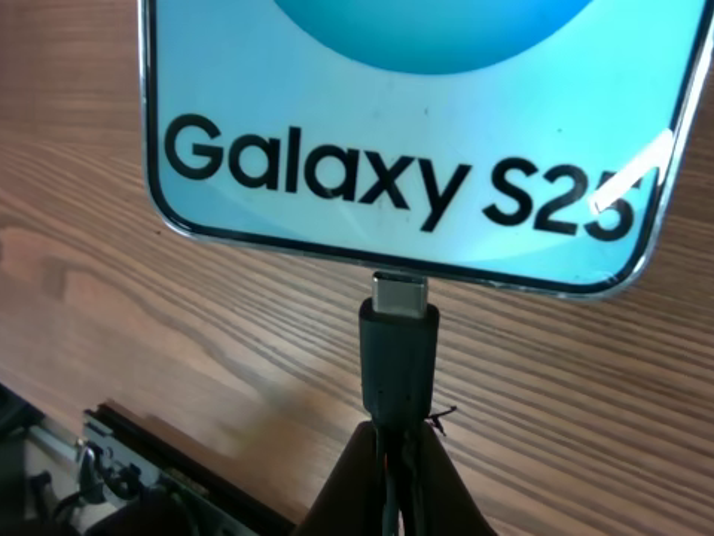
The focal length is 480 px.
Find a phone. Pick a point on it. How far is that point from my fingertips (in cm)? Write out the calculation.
Where the fingertips would meet: at (394, 444), depth ~ 9.5 cm
Phone: at (441, 139), depth ~ 6.2 cm
Ahead = object depth - fingertip depth = 6.2 - 9.5 = -3.3 cm
Right of the fingertips ~ 0.6 cm
Down from the fingertips ~ -5.1 cm
Distance = sqrt(ahead**2 + right**2 + down**2) = sqrt((-3.3)**2 + 0.6**2 + (-5.1)**2) = 6.1 cm
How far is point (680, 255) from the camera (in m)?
0.216
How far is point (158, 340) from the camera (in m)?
0.405
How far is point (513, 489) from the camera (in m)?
0.270
